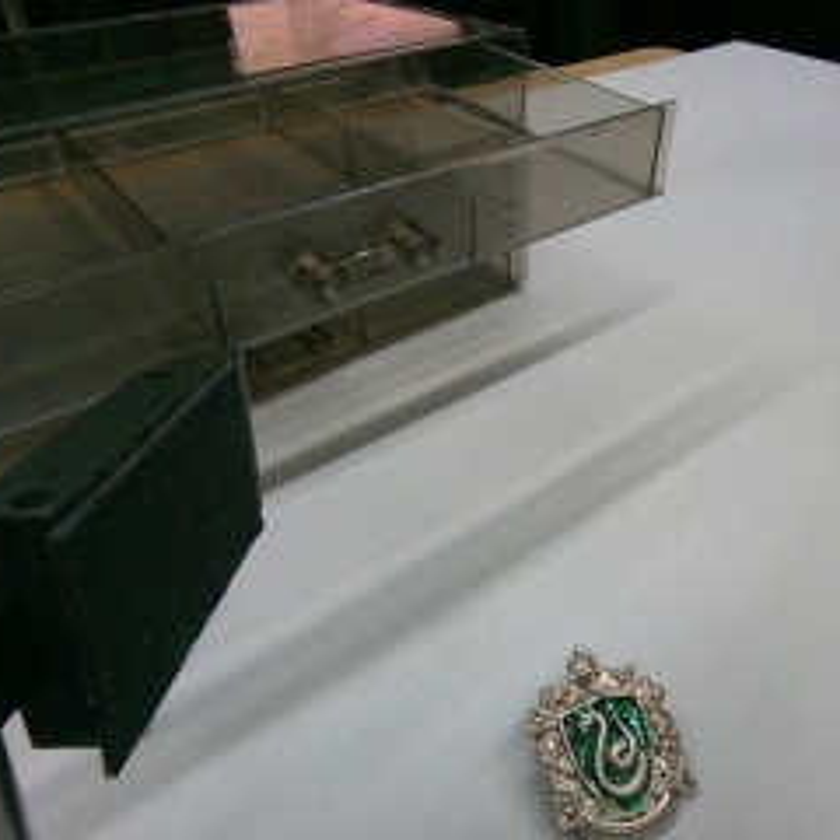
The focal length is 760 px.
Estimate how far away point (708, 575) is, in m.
0.214
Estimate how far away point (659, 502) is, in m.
0.238
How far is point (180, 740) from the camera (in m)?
0.177
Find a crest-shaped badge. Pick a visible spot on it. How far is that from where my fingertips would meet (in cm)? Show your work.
Where the fingertips would meet: at (589, 433), depth: about 11.2 cm
Crest-shaped badge: at (614, 743), depth: about 16.7 cm
Forward = object depth - fingertip depth = 16.7 - 11.2 = 5.5 cm
Right of the fingertips: about 1.0 cm
Down from the fingertips: about 6.9 cm
Total distance = sqrt(forward^2 + right^2 + down^2) = sqrt(5.5^2 + 1.0^2 + 6.9^2) = 8.9 cm
